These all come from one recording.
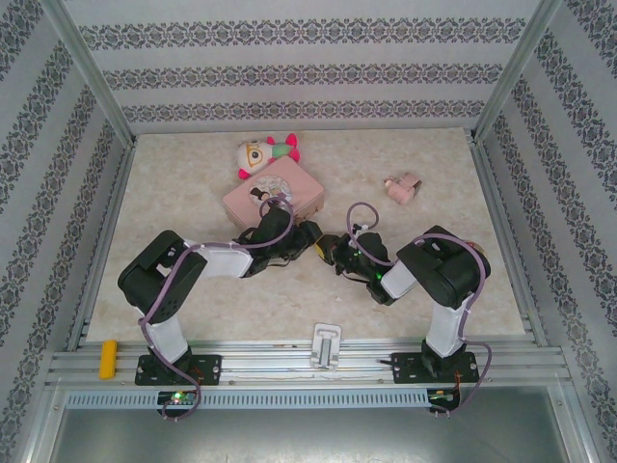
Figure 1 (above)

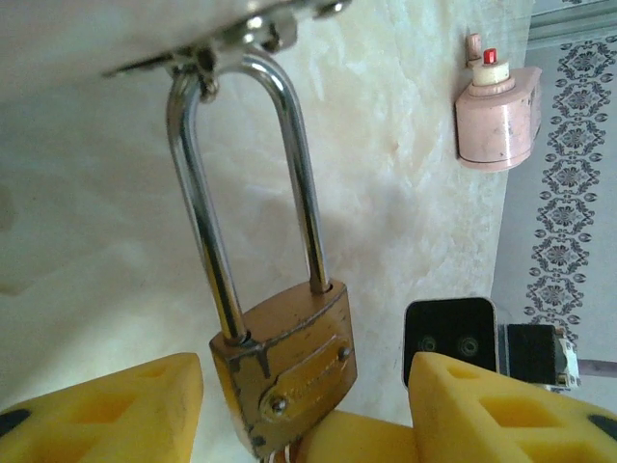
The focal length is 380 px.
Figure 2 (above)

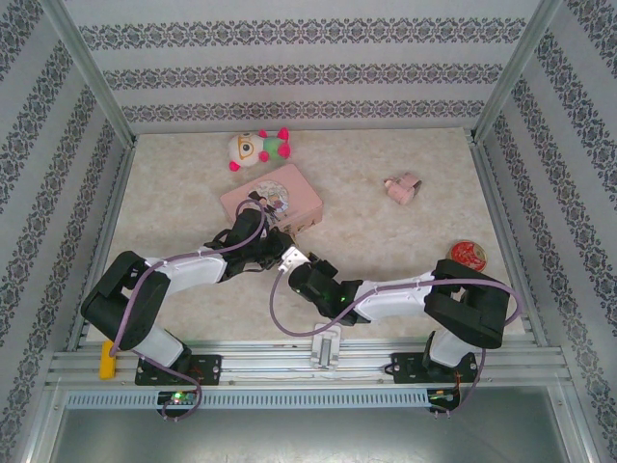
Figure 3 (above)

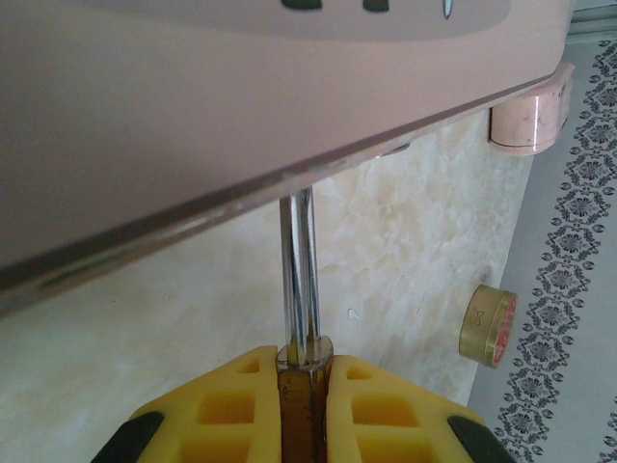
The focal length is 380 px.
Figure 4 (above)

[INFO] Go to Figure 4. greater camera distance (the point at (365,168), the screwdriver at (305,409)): the point at (365,168)
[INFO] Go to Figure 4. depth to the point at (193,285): 141 mm
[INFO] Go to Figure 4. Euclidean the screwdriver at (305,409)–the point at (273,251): 99 mm
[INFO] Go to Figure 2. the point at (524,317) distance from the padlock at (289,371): 607 mm
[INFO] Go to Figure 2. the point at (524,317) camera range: 570 mm
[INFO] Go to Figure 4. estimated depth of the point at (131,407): 131 mm
